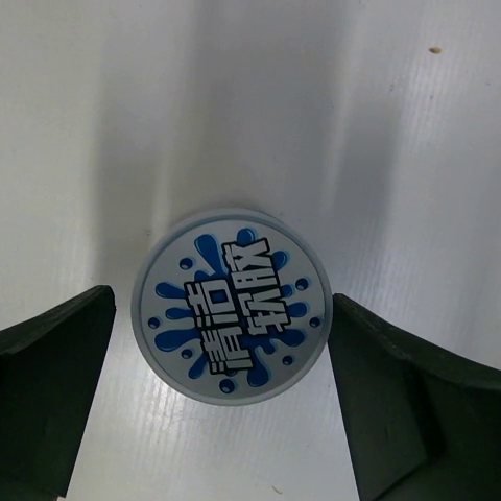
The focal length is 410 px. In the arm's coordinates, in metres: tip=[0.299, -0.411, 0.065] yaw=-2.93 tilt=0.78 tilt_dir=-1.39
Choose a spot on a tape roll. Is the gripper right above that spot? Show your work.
Tape roll: pixel (231, 320)
Going straight down, the gripper lands at: (217, 300)
Error right in the picture ~ 0.004 m
Error up in the picture ~ -0.004 m
Picture right, in the arm's axes = (cos(yaw), sin(yaw)) = (cos(-2.93), sin(-2.93)) = (-0.978, -0.210)
Picture up, in the arm's axes = (-sin(yaw), cos(yaw)) = (0.210, -0.978)
Move = error right * picture right + error up * picture up = 0.004 * (-0.978, -0.210) + (-0.004) * (0.210, -0.978) = (-0.005, 0.003) m
Goal = tip + move = (0.299, -0.411) + (-0.005, 0.003) = (0.294, -0.408) m
Distance to move = sqrt((-0.005)**2 + 0.003**2) = 0.006 m
Lined up (within 0.02 m)? 0.006 < 0.02, so yes
